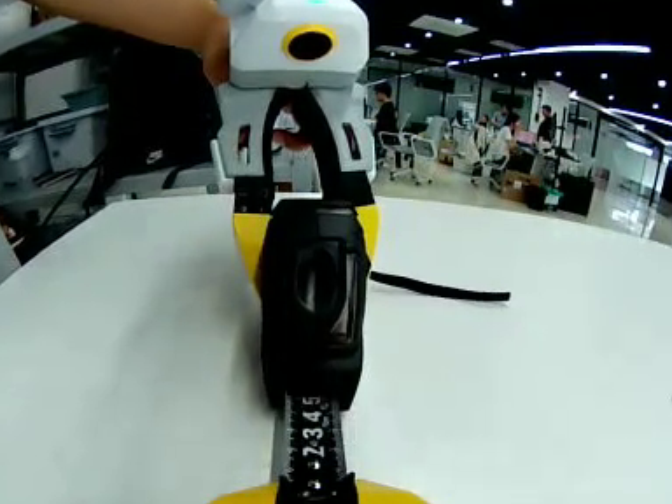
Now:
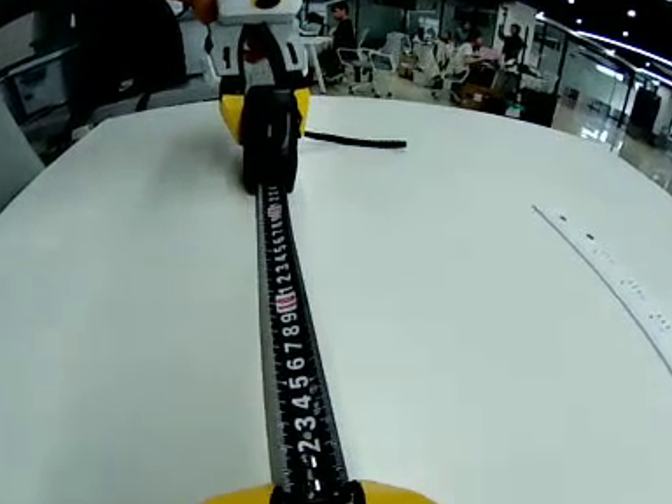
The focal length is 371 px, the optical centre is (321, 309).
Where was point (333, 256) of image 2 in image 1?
out of view
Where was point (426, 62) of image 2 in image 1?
[466, 148]
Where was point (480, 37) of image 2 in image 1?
[518, 120]
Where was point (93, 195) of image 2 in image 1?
[46, 343]
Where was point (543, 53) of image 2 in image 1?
[577, 134]
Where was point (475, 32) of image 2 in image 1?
[512, 115]
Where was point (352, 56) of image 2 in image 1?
[393, 141]
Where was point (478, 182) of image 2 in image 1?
[606, 355]
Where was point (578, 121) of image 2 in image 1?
[610, 203]
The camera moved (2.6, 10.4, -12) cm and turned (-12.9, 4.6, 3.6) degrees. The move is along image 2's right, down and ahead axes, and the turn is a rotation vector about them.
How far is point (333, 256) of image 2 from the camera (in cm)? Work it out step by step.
In image 1: out of view, so can't triangulate
Estimated depth ≈ 23.7 cm
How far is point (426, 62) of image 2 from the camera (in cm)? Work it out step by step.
In image 1: (466, 148)
Lens distortion: too large to triangulate
Estimated depth ≈ 409.7 cm
